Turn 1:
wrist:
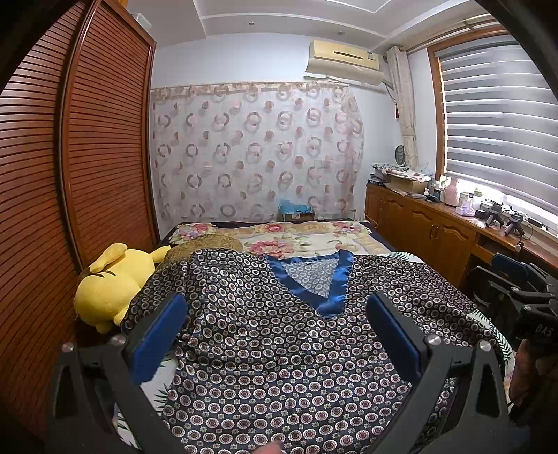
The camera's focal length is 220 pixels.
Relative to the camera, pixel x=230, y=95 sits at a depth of 184 cm.
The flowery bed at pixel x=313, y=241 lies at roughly 139 cm from the camera.
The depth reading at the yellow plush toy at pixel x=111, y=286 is 51 cm.
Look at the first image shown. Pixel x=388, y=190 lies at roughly 195 cm from the camera.
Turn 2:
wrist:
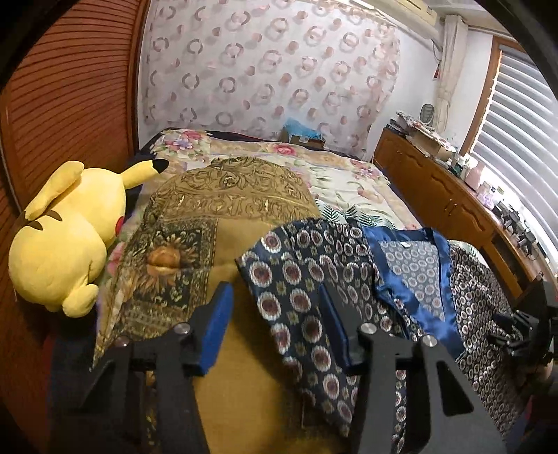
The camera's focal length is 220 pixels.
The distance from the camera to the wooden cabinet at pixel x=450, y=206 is 119 cm.
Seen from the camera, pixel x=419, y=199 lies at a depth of 150 cm.
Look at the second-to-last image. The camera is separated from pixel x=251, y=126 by 199 cm.
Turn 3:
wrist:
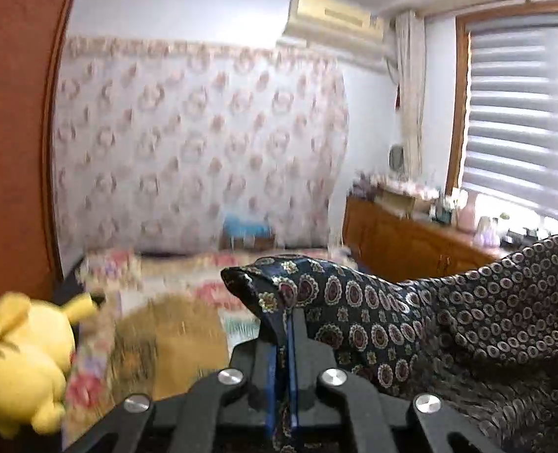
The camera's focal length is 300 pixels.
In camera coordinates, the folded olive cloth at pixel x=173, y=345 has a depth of 40 cm.
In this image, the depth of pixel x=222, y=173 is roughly 219 cm.
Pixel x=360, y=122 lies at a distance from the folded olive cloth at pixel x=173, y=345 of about 248 cm.
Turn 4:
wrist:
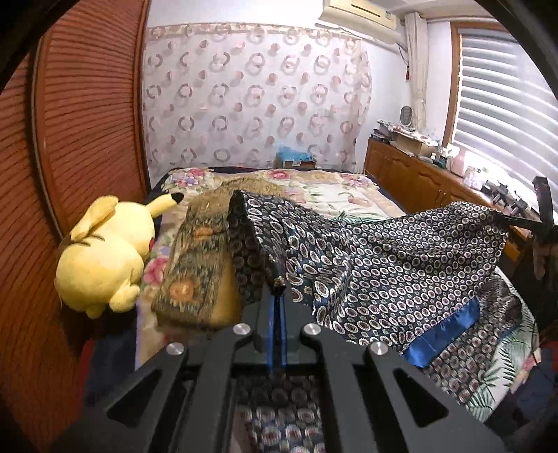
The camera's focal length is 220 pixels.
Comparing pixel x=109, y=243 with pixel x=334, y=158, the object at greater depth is pixel x=334, y=158.
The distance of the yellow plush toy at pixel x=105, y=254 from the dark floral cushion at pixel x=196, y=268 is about 33 cm.
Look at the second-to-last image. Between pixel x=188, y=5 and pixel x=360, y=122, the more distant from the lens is pixel x=360, y=122.
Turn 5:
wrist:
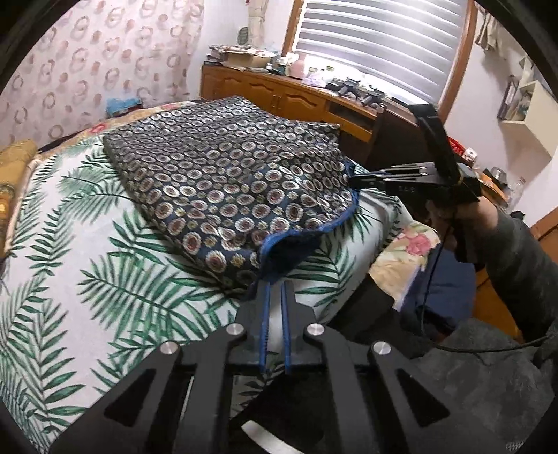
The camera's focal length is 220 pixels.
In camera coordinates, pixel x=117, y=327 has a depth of 11 cm.
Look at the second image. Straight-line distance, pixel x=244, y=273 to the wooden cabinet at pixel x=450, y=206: 169 cm.
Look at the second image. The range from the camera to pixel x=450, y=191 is 118 cm.
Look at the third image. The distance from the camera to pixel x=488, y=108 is 168 cm.
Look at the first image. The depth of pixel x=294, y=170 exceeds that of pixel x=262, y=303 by 181 cm.
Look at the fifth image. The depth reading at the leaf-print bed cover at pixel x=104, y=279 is 13 cm.
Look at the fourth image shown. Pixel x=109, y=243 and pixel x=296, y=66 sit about 207 cm from each other.
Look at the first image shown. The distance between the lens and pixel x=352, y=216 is 241 cm.
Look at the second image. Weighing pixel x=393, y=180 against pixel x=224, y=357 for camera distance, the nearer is pixel x=224, y=357.
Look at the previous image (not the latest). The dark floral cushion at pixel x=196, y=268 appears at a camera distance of 24 cm.
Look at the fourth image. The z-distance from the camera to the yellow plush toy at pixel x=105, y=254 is 38 cm.
